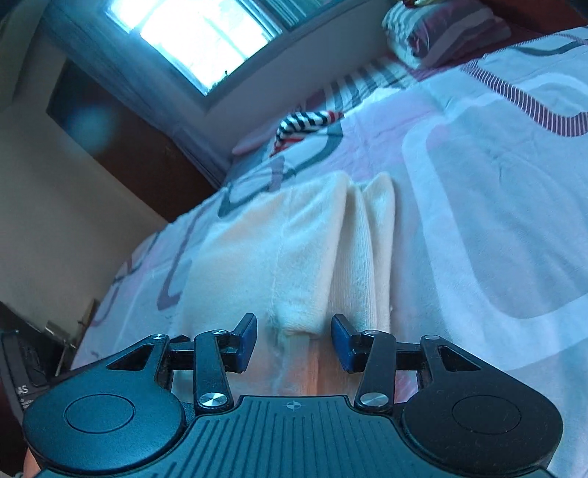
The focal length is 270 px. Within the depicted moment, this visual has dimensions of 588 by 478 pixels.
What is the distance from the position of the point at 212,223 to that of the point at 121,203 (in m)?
2.517

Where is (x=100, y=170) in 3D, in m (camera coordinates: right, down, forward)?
(-1.977, -0.863, 2.203)

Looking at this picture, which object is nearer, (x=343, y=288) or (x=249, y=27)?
(x=343, y=288)

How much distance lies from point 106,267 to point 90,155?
1178mm

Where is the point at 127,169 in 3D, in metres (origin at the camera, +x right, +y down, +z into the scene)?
(-1.606, -0.826, 2.213)

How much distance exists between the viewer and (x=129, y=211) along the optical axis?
240.7cm

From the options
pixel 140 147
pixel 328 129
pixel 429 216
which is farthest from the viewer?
pixel 140 147

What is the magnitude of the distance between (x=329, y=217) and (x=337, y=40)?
5.947ft

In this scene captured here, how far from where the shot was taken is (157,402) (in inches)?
2.01

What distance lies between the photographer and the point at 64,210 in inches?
72.48

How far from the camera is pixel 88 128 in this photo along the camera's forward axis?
1838mm

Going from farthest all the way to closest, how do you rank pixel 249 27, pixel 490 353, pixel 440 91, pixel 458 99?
1. pixel 249 27
2. pixel 440 91
3. pixel 458 99
4. pixel 490 353

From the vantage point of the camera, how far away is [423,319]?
5.59 inches

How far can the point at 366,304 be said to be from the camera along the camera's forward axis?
13.9 cm

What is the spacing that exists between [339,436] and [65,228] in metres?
2.742

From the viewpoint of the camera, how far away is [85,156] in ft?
6.763

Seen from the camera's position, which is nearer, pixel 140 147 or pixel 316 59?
pixel 316 59

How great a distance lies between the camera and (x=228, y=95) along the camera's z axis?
171.4 cm

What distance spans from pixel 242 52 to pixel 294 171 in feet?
6.361

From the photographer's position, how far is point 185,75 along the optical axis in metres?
1.677

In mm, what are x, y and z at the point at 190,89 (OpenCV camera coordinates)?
(-796, -1278, 1736)

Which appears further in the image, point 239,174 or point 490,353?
point 239,174

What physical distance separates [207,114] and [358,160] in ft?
6.464
